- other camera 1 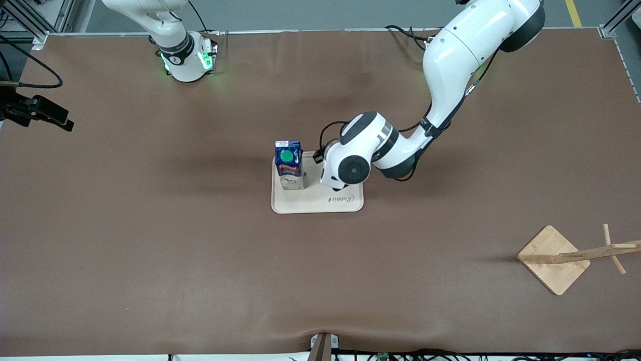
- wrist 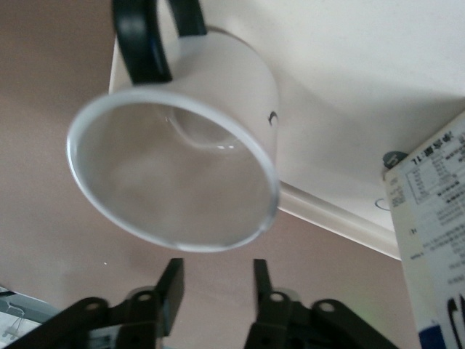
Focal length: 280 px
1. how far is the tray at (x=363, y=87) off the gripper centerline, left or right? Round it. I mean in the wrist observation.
Estimate: 3 in right.
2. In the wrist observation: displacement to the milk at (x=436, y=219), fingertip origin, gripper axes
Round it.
5 in right, 2 in up and 0 in back to get there.
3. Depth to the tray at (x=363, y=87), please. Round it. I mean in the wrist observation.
That's 7 in.
